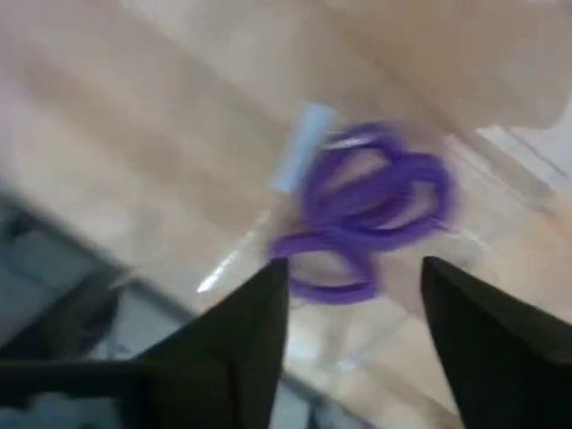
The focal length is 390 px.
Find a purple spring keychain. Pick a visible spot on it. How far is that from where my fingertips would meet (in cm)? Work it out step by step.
Where the fingertips would meet: at (362, 278), depth: about 10.9 cm
Purple spring keychain: at (347, 232), depth: about 16.7 cm
Forward = object depth - fingertip depth = 16.7 - 10.9 = 5.8 cm
Right of the fingertips: about -0.1 cm
Down from the fingertips: about -1.0 cm
Distance = sqrt(forward^2 + right^2 + down^2) = sqrt(5.8^2 + (-0.1)^2 + (-1.0)^2) = 5.9 cm
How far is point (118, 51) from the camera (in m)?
0.16
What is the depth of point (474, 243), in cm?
17.5
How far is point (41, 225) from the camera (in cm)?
22.8
